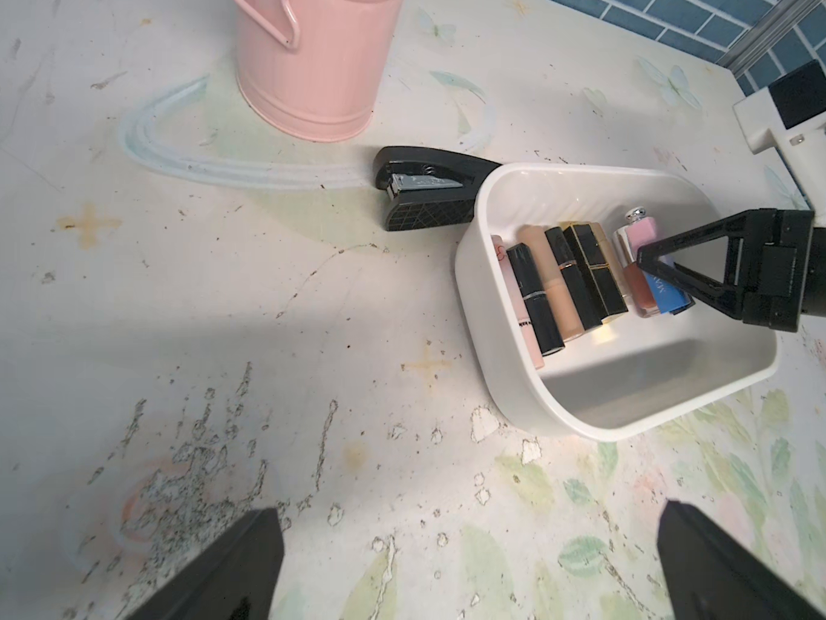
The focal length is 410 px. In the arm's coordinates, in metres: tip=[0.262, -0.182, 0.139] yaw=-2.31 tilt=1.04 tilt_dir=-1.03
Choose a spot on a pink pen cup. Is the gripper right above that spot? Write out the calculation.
Pink pen cup: at (318, 0)
Where the gripper would land: (349, 517)
Gap right in the picture ≈ -0.064 m
Gap up in the picture ≈ 0.208 m
Picture right, in the arm's axes = (cos(yaw), sin(yaw)) = (cos(-2.31), sin(-2.31)) = (-0.674, -0.739)
Picture up, in the arm's axes = (-sin(yaw), cos(yaw)) = (0.739, -0.674)
Move = gap right * picture right + gap up * picture up = -0.064 * (-0.674, -0.739) + 0.208 * (0.739, -0.674) = (0.197, -0.093) m
Goal = tip + move = (0.262, -0.182) + (0.197, -0.093) = (0.459, -0.275) m
Length of the move = sqrt(0.197^2 + (-0.093)^2) = 0.218 m
Lined up (within 0.02 m)? 0.218 >= 0.02, so no
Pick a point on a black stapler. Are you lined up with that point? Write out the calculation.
Black stapler: at (431, 179)
Where the gripper would land: (349, 517)
Gap right in the picture ≈ 0.024 m
Gap up in the picture ≈ 0.191 m
Picture right, in the arm's axes = (cos(yaw), sin(yaw)) = (cos(-2.31), sin(-2.31)) = (-0.674, -0.739)
Picture up, in the arm's axes = (-sin(yaw), cos(yaw)) = (0.739, -0.674)
Move = gap right * picture right + gap up * picture up = 0.024 * (-0.674, -0.739) + 0.191 * (0.739, -0.674) = (0.125, -0.146) m
Goal = tip + move = (0.262, -0.182) + (0.125, -0.146) = (0.387, -0.328) m
Length of the move = sqrt(0.125^2 + (-0.146)^2) = 0.192 m
Lined up (within 0.02 m)? 0.192 >= 0.02, so no
